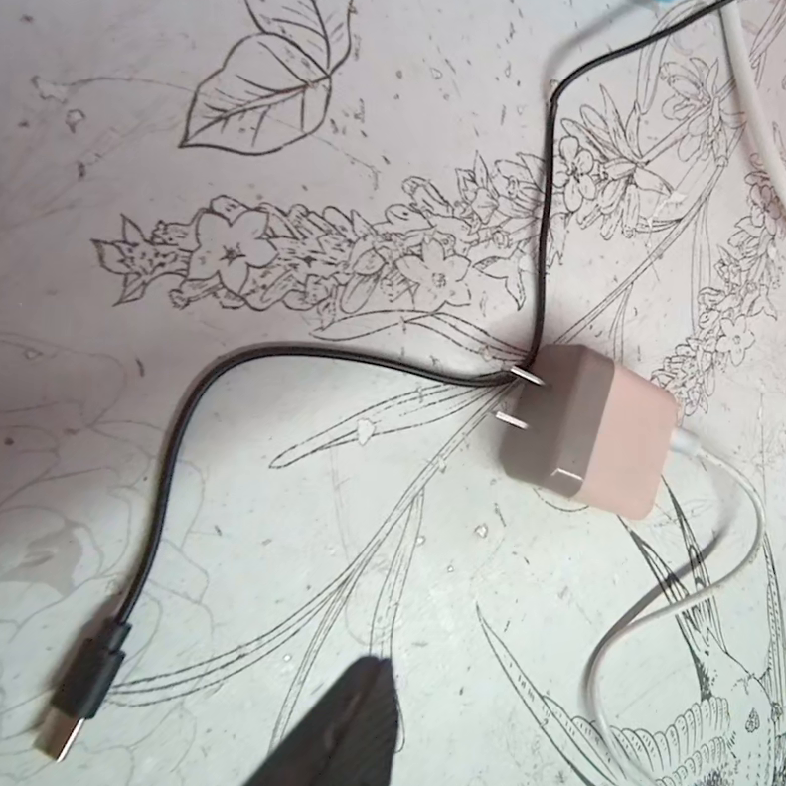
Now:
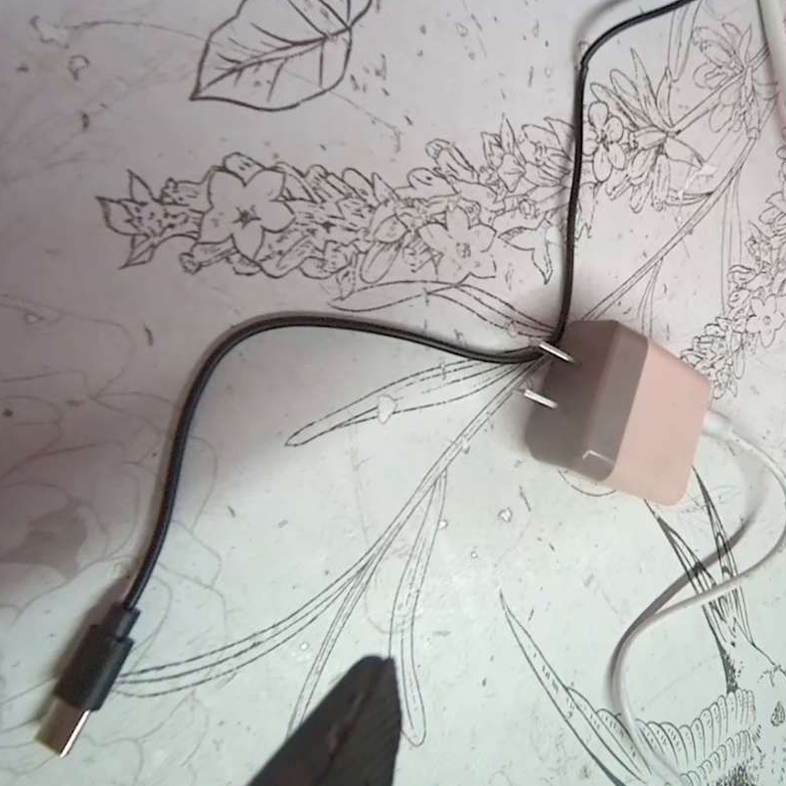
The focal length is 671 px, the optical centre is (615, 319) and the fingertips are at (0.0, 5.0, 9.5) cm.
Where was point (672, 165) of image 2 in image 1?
[641, 194]
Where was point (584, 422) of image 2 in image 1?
[554, 441]
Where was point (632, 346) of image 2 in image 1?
[599, 368]
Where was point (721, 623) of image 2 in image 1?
[695, 632]
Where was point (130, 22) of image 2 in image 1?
[123, 77]
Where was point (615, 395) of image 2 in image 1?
[583, 415]
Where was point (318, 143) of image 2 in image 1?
[300, 184]
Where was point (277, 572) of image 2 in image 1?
[262, 588]
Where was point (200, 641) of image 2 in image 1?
[188, 653]
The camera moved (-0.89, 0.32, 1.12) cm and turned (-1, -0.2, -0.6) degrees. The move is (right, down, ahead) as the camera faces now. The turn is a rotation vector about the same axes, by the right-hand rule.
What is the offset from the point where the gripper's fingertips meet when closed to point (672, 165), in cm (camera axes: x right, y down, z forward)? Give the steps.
Match in image 1: (641, 194)
Lens distortion: small
With the camera's turn undone = (641, 194) rotated by (1, 0.2, 0.6) degrees = (645, 182)
Disparity in x = 645 - 672 = -27 px
Pixels from centre = 645 - 615 = 30 px
Depth = (focal length × move right - pixels from centre × move ahead) / disparity = (671 × (-0.89) - 30 × 1.12) / (-27) = (-597.19 - 33.6) / (-27) = -630.79 / (-27) = 23.4 cm
Right of the camera ≈ 2.0 cm
Down from the camera ≈ -5.0 cm
Offset = (right, down, depth) - fingertips = (2.0, -5.0, 23.4) - (0.0, 5.0, 9.5) = (2.0, -10.0, 13.9) cm
If I closed now, would that point be between the fingertips? no
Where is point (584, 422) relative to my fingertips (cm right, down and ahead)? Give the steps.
Match in image 1: (554, 441)
Lens distortion: small
With the camera's turn undone = (554, 441) rotated by (1, 0.2, 0.6) degrees = (555, 428)
Disparity in x = 555 - 584 = -29 px
Pixels from centre = 555 - 615 = -60 px
Depth = (focal length × move right - pixels from centre × move ahead) / disparity = (671 × (-0.89) - (-60) × 1.12) / (-29) = (-597.19 - (-67.2)) / (-29) = -529.99 / (-29) = 18.3 cm
Right of the camera ≈ -0.8 cm
Down from the camera ≈ 2.6 cm
Offset = (right, down, depth) - fingertips = (-0.8, 2.6, 18.3) - (0.0, 5.0, 9.5) = (-0.8, -2.4, 8.8) cm
If I closed now, would that point be between the fingertips? no
